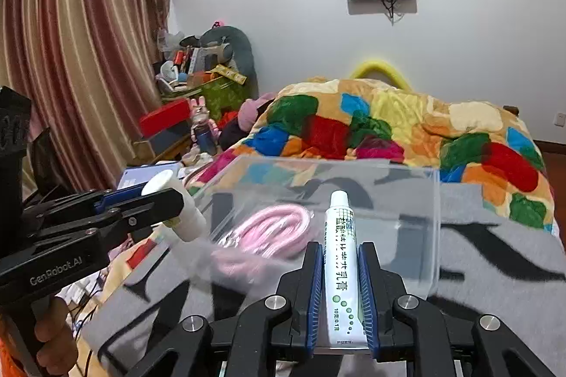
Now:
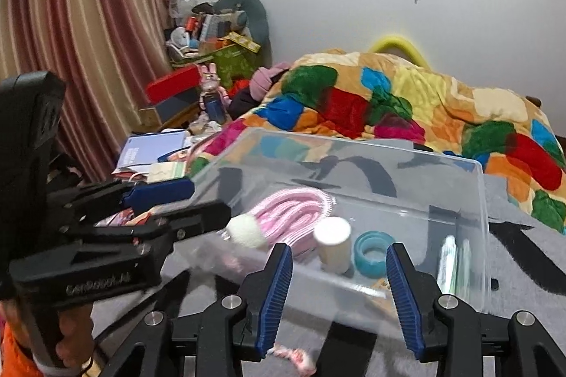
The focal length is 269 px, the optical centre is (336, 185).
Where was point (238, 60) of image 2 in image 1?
[226, 92]
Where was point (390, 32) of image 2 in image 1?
[371, 56]
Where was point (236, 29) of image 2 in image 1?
[222, 62]
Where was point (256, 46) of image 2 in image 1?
[243, 78]
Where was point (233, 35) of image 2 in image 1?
[219, 67]
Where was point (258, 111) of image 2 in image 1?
[246, 141]
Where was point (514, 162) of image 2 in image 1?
[489, 170]
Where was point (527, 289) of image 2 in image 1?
[493, 278]
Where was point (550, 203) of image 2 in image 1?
[527, 204]
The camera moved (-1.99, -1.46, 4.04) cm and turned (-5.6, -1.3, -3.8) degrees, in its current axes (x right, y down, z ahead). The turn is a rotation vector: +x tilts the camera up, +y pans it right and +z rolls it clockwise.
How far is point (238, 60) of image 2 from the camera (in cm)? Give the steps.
Same point in image 1: (226, 92)
Lens distortion: too large to triangulate
Depth ≈ 152.8 cm
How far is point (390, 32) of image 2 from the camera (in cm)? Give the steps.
Same point in image 1: (371, 56)
Lens distortion: too large to triangulate
Depth ≈ 142.0 cm
